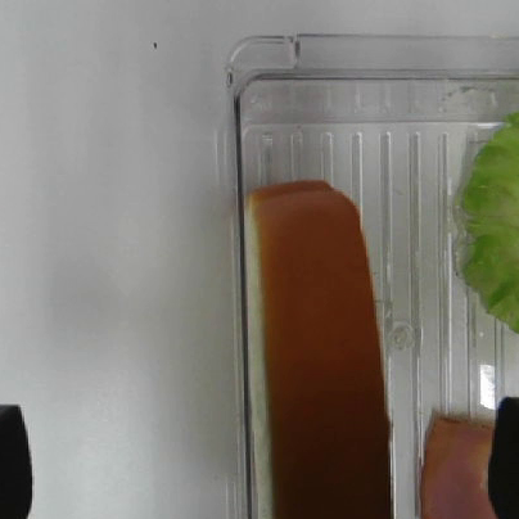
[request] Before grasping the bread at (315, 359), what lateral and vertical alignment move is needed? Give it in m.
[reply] Right by 0.009 m, up by 0.022 m.
